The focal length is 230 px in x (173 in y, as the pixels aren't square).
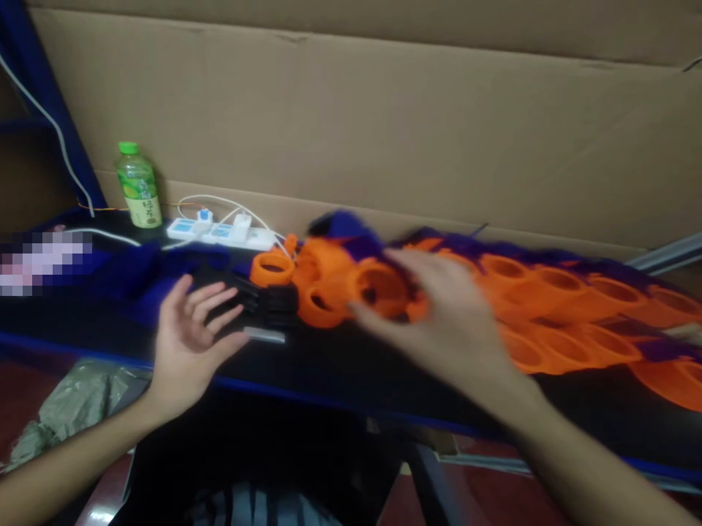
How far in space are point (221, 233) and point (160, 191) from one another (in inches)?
6.72

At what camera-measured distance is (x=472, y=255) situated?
0.559 meters

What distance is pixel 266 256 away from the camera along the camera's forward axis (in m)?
0.398

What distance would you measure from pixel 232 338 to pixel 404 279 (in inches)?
6.96

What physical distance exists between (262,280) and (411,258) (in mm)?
240

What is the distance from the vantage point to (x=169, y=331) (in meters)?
0.178

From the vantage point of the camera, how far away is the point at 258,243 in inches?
17.98

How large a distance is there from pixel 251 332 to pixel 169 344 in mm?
148

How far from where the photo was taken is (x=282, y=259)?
406 mm

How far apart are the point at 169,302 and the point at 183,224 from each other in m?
0.305

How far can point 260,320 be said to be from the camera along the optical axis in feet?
1.089

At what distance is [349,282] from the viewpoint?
25.1 cm

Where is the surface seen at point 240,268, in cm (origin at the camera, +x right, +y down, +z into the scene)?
(-19.6, 1.5, 40.4)

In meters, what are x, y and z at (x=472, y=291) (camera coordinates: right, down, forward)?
(0.087, 0.029, 0.240)

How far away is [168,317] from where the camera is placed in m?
0.184

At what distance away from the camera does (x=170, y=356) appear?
170mm

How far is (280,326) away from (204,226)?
0.973ft

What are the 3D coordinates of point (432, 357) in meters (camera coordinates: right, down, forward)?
(0.055, 0.094, 0.220)
